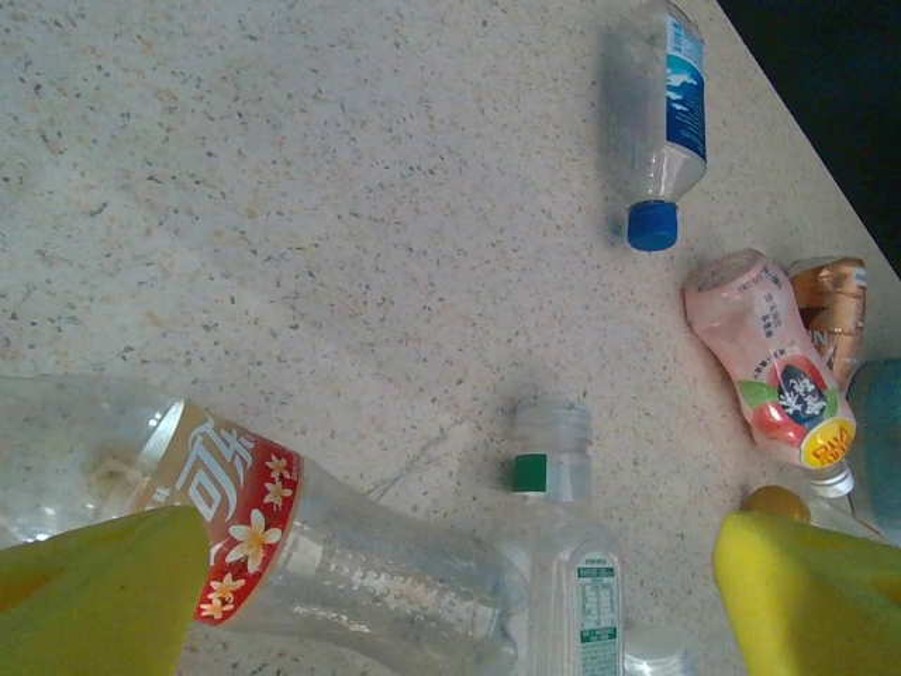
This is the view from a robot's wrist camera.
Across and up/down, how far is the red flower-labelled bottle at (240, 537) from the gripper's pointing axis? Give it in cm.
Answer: left by 6.5 centimeters; down by 5.5 centimeters
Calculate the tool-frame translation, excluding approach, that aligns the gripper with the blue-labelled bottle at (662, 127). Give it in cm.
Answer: right by 12.3 centimeters; up by 3.6 centimeters
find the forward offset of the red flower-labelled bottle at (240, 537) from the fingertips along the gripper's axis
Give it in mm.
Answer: about 50 millimeters
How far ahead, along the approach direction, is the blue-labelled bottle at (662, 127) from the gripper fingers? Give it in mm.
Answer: about 290 millimeters
